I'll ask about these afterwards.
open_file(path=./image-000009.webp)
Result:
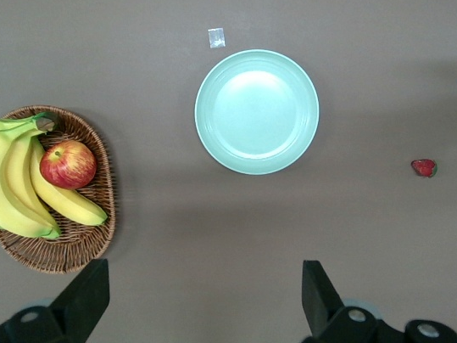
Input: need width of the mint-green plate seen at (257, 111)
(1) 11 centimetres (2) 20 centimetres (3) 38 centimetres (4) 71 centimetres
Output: 2
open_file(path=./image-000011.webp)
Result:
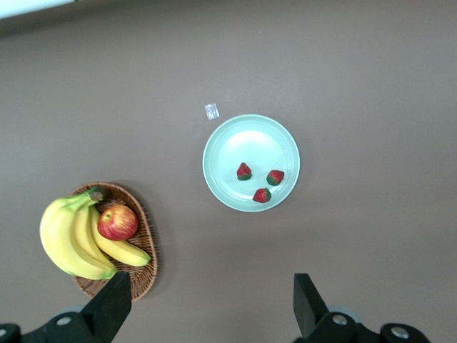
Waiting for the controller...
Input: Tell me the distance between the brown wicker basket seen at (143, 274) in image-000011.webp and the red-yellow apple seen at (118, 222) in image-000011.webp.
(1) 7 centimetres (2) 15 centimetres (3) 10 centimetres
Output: 2
